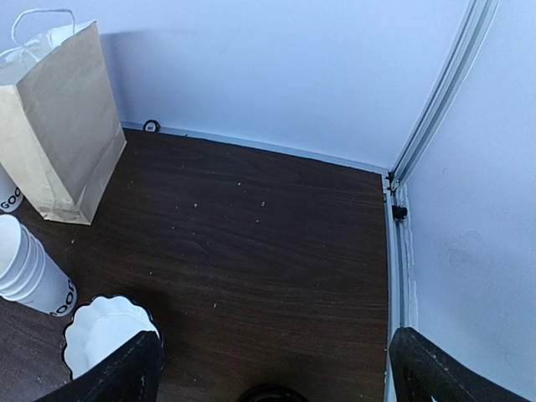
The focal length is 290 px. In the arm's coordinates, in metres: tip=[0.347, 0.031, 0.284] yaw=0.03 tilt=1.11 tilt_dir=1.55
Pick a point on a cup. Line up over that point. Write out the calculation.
Cup: at (34, 282)
Spot straight below the gripper: (254, 383)
Error right in the picture ≈ -0.272 m
Error up in the picture ≈ 0.065 m
Picture right, in the arm's axes = (cos(yaw), sin(yaw)) = (cos(0.03), sin(0.03)) = (1.000, 0.030)
Picture up, in the arm's axes = (-sin(yaw), cos(yaw)) = (-0.030, 1.000)
Move = error right × picture right + error up × picture up = -0.272 × (1.000, 0.030) + 0.065 × (-0.030, 1.000) = (-0.274, 0.057) m
Target = tip + move = (0.347, 0.031) + (-0.274, 0.057) = (0.073, 0.088) m
Length of the move = √((-0.274)² + 0.057²) = 0.280 m
Lined up before moving (within 0.02 m)? 0.280 ≥ 0.02, so no
